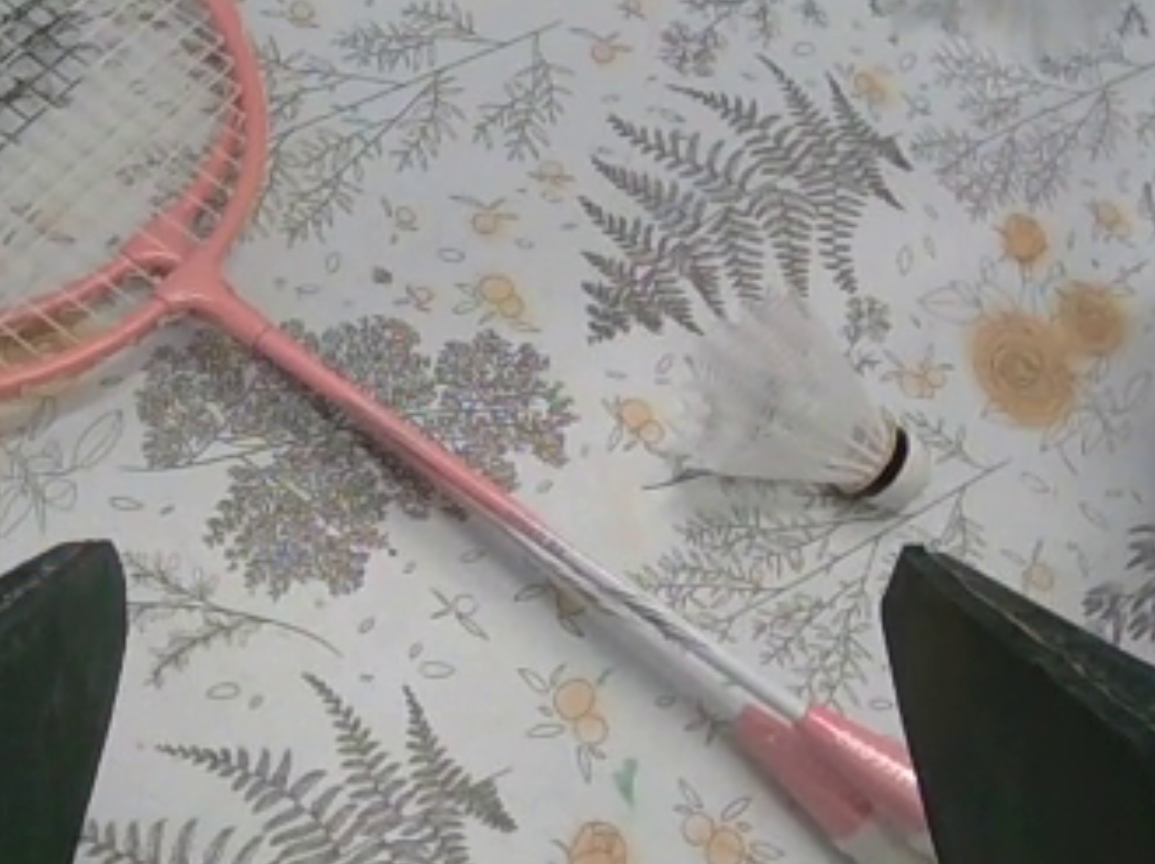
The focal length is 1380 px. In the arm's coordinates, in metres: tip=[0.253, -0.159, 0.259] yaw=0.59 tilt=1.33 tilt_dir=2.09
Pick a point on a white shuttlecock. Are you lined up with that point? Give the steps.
White shuttlecock: pixel (782, 407)
Going straight down, the gripper lands at: (236, 857)
Gap right in the image ≈ 0.156 m
Gap up in the image ≈ 0.143 m
Image right, in the arm's axes = (cos(yaw), sin(yaw)) = (cos(0.59), sin(0.59)) = (0.831, 0.556)
Image up, in the arm's axes = (-sin(yaw), cos(yaw)) = (-0.556, 0.831)
Move = gap right × image right + gap up × image up = 0.156 × (0.831, 0.556) + 0.143 × (-0.556, 0.831) = (0.050, 0.206) m
Goal = tip + move = (0.253, -0.159) + (0.050, 0.206) = (0.303, 0.047) m
Length of the move = √(0.050² + 0.206²) = 0.212 m
Lined up (within 0.02 m)? 0.212 ≥ 0.02, so no
